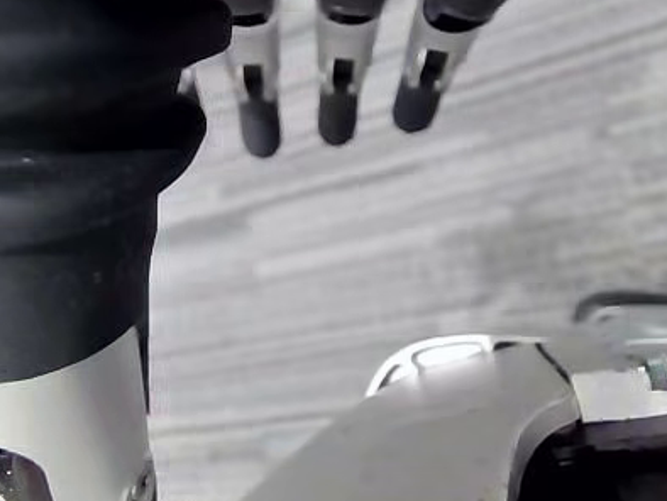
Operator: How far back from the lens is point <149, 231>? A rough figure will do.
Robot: 0.07 m
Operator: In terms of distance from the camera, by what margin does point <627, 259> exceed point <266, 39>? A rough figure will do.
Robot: 0.40 m
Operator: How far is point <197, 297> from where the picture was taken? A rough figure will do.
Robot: 0.71 m
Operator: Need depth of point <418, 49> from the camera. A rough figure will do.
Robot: 0.16 m
